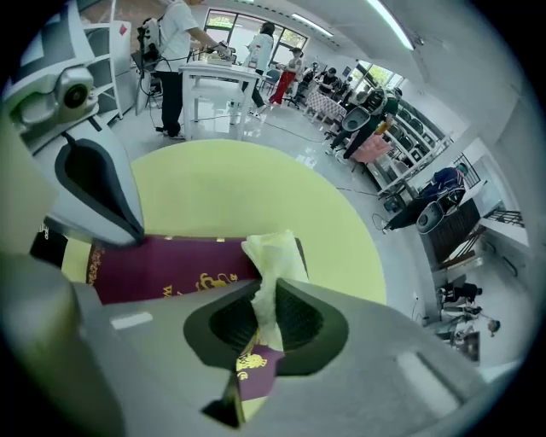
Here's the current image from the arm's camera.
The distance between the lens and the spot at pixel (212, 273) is 96 mm.
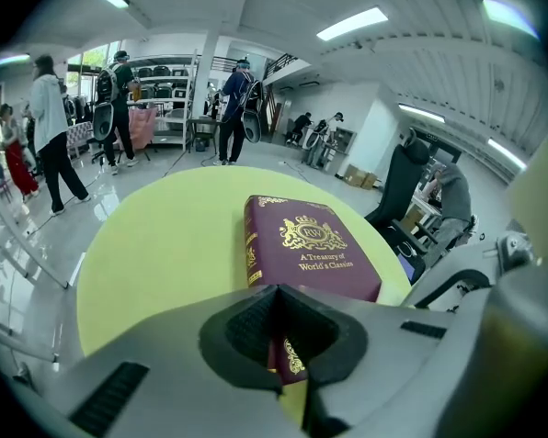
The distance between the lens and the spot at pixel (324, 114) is 3492 mm.
